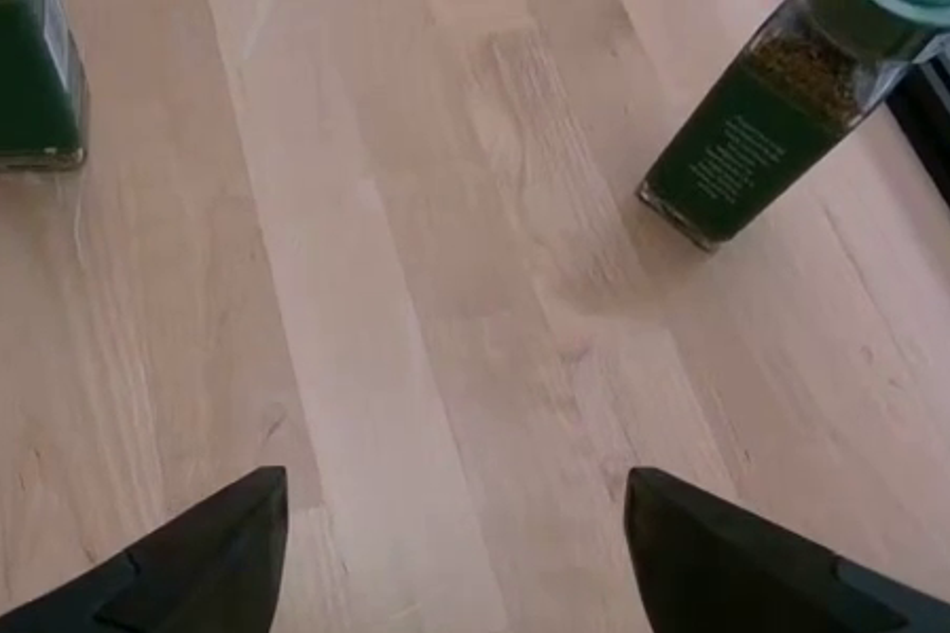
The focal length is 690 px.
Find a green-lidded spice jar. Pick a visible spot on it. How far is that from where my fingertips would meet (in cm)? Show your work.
Where the fingertips would meet: at (456, 494), depth ≈ 10.9 cm
Green-lidded spice jar: at (817, 68), depth ≈ 20.0 cm
Forward = object depth - fingertip depth = 20.0 - 10.9 = 9.1 cm
Right of the fingertips ≈ 11.5 cm
Down from the fingertips ≈ -10.9 cm
Distance = √(forward² + right² + down²) = √(9.1² + 11.5² + (-10.9)²) = 18.3 cm
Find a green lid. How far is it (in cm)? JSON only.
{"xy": [883, 24], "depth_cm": 18.0}
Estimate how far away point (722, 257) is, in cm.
27.4
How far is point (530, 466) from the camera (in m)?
0.230
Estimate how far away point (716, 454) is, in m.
0.242
